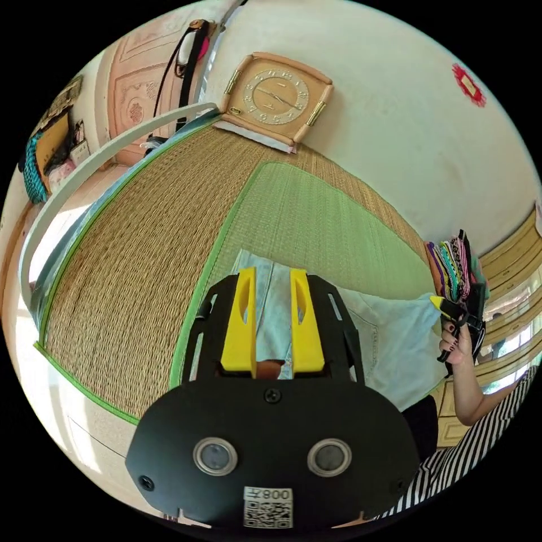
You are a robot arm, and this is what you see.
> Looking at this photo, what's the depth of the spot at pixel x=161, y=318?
22.1cm
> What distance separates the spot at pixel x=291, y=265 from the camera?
36.0cm
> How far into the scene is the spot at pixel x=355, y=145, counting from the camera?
60.8cm
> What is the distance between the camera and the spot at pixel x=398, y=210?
85.7cm
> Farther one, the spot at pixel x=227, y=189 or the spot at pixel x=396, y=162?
The spot at pixel x=396, y=162
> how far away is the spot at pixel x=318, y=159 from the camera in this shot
67.3cm
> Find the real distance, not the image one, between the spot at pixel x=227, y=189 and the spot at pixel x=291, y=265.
26.9cm
